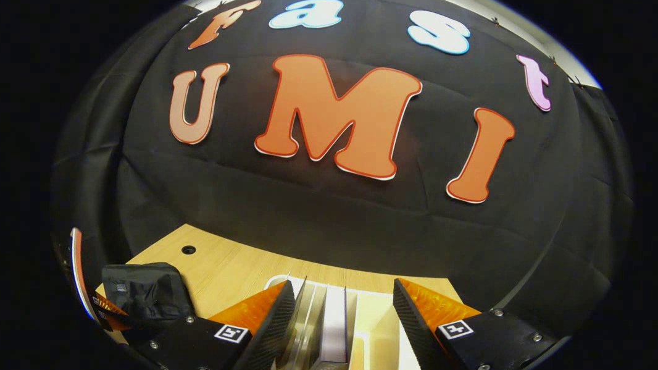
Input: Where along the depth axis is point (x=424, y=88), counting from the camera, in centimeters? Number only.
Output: 37.1
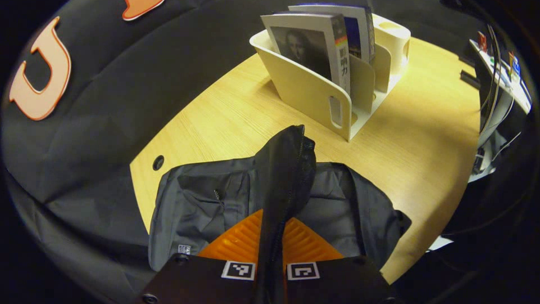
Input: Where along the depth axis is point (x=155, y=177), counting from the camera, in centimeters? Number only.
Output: 47.6
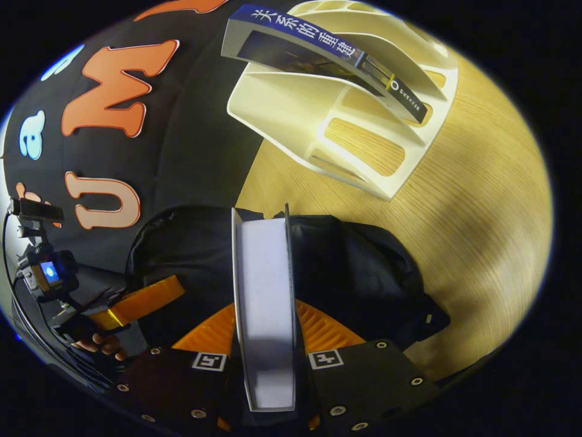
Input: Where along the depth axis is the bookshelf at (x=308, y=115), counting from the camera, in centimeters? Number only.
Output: 32.9
